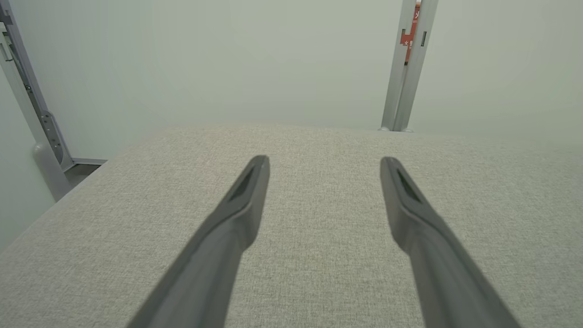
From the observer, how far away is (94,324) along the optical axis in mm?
206

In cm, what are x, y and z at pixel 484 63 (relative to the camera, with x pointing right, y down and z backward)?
(49.3, -25.7, -65.4)

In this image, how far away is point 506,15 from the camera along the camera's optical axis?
1.932 feet

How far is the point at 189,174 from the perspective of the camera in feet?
1.16

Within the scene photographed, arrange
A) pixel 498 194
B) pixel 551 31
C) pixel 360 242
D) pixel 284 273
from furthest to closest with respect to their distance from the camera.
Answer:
1. pixel 551 31
2. pixel 498 194
3. pixel 360 242
4. pixel 284 273

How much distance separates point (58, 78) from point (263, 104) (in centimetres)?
57.7

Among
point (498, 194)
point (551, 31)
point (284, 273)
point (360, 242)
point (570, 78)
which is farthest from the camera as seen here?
point (570, 78)

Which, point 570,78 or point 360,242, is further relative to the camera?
point 570,78

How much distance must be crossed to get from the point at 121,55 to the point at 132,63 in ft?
0.10

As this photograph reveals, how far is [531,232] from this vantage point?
25.6 centimetres

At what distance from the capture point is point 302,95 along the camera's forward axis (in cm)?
75.3

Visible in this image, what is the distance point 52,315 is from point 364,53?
70.4cm

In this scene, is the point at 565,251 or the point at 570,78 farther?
the point at 570,78

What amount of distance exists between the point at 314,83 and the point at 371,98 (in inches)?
6.35

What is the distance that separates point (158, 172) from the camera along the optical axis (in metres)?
0.36

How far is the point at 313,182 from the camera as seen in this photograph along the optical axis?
12.92 inches

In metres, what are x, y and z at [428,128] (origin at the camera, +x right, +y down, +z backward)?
(0.393, -0.103, -0.765)

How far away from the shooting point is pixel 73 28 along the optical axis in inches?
28.10

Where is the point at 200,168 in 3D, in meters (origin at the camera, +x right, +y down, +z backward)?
(-0.114, 0.006, -0.364)

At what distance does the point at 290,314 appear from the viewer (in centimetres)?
20.6

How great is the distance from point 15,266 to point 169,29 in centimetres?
61.4

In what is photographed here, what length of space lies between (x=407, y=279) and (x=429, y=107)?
637 millimetres

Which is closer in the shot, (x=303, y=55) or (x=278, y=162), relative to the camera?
(x=278, y=162)
